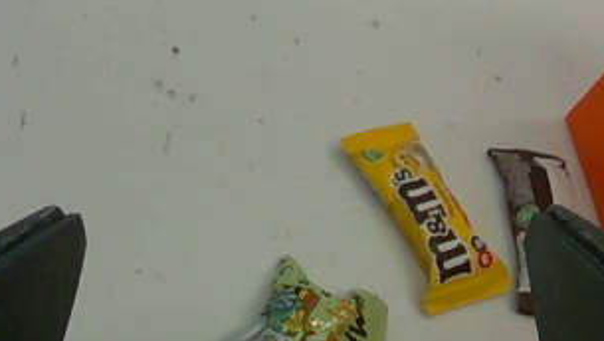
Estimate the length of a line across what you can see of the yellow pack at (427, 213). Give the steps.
True size: about 13.1 cm
Endpoints: (384, 128), (471, 299)
Apparent size = sqrt((471 - 384)^2 + (299 - 128)^2) = 192 px
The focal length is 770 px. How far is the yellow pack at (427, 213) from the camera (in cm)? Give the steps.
Depth = focal length * true size / apparent size = 770 * 13.1 / 192 = 52.5 cm
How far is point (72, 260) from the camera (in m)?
0.143
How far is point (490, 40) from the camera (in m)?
0.649
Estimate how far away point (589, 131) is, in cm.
58.8
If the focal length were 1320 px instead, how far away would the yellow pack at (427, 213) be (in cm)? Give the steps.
Depth = focal length * true size / apparent size = 1320 * 13.1 / 192 = 90.1 cm
